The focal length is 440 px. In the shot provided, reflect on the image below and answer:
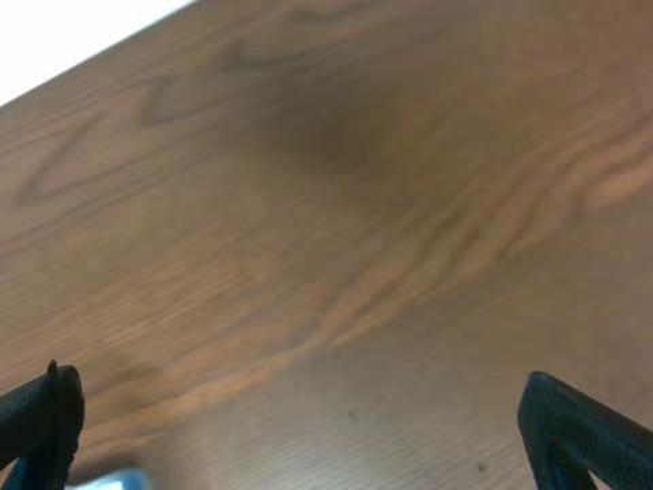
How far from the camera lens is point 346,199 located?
0.361 meters

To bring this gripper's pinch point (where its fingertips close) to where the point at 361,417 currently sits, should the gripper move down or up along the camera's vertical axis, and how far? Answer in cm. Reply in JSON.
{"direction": "down", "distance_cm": 9.1}

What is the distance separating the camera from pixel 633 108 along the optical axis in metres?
0.356

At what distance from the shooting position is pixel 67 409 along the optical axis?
0.287ft

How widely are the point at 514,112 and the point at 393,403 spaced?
0.816 ft

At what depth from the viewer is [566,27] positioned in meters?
0.376

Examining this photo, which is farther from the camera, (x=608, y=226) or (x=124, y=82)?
(x=124, y=82)

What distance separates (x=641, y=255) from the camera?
1.088 feet

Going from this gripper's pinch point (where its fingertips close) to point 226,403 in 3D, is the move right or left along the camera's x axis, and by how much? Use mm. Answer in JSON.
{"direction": "left", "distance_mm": 71}

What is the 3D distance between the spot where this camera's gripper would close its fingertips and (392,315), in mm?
250

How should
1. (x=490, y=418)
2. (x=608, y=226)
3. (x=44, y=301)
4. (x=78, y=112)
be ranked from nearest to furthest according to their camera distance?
(x=490, y=418) < (x=608, y=226) < (x=44, y=301) < (x=78, y=112)

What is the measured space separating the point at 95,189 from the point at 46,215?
51 millimetres

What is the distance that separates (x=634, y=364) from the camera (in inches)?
12.46

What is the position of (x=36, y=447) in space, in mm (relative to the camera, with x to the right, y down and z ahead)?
(-54, 38, 78)

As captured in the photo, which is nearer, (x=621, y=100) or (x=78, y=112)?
(x=621, y=100)

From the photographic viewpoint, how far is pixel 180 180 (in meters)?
0.378

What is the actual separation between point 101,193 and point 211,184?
103 mm

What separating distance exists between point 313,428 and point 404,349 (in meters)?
0.089

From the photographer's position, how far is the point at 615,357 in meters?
0.318

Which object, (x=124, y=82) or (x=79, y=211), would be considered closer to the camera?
(x=79, y=211)

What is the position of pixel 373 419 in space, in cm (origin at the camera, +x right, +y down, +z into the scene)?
(3.4, 12.7, 32.3)

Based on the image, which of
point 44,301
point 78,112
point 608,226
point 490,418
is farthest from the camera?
point 78,112

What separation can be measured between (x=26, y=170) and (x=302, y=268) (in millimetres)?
278

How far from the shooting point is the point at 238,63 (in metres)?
0.398

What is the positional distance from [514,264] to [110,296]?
0.324m

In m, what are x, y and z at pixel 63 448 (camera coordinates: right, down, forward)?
(-0.053, 0.041, 0.086)

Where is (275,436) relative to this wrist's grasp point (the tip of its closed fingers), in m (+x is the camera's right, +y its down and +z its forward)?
(-0.032, 0.108, 0.231)
